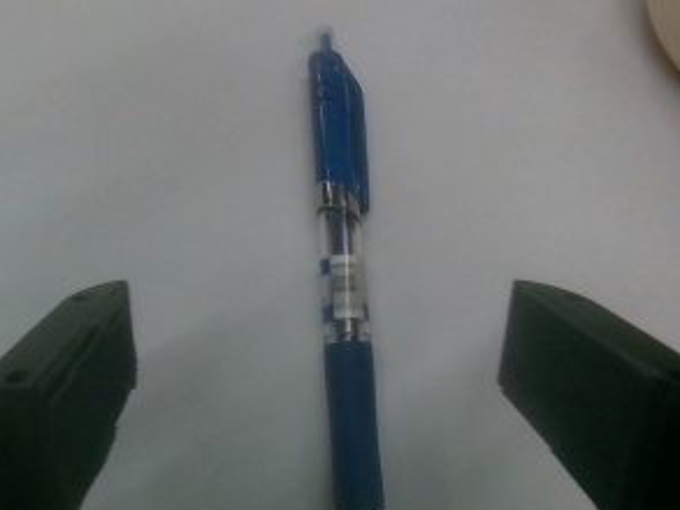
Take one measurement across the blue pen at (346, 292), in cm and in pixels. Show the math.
Physical span ~ 1.1 cm
Endpoints: (322, 294), (364, 292)
Span in the image = sqrt((364 - 322)**2 + (294 - 292)**2) = 42 px
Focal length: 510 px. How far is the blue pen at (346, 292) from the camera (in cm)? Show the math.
Depth = focal length * physical span / span in the image = 510 * 1.1 / 42 = 13.4 cm
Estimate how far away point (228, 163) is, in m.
0.145
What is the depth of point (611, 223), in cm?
14.5
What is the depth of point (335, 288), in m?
0.132
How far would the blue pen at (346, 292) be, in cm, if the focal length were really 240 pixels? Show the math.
Depth = focal length * physical span / span in the image = 240 * 1.1 / 42 = 6.3 cm
